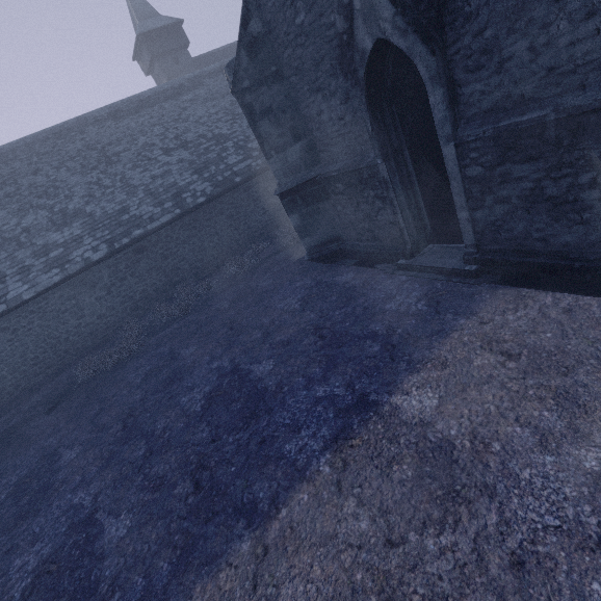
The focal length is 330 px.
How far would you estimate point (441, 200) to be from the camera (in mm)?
6668

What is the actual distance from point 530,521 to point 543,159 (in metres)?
4.26

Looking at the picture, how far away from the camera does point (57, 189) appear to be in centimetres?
1505

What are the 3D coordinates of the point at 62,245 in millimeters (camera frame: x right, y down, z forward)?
(-9602, -2210, 13631)

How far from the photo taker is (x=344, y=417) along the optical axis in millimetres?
4709

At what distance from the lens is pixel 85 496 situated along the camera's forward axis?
19.2 feet

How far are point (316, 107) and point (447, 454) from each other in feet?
23.8

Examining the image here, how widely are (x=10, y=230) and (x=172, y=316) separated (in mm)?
8201

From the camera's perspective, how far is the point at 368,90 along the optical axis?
599 centimetres

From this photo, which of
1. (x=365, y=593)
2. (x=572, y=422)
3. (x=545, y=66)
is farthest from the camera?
(x=545, y=66)

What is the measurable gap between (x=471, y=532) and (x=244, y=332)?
6471 mm

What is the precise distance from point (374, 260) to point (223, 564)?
6751 millimetres

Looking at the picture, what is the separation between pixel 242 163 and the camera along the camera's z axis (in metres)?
16.2

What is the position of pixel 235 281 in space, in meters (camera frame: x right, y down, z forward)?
(-2.47, -0.74, 12.76)

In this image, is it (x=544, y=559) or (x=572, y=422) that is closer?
(x=544, y=559)

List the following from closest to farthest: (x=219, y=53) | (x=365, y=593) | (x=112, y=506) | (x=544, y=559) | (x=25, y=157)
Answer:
(x=544, y=559), (x=365, y=593), (x=112, y=506), (x=25, y=157), (x=219, y=53)

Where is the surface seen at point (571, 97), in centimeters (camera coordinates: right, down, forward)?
(325, -244, 393)

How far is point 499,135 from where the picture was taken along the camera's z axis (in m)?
4.62

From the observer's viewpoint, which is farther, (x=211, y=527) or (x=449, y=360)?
(x=449, y=360)

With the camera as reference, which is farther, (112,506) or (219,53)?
(219,53)

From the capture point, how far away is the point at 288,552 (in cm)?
352

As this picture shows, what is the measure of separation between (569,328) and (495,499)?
8.35 ft

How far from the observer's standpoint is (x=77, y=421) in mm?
8557
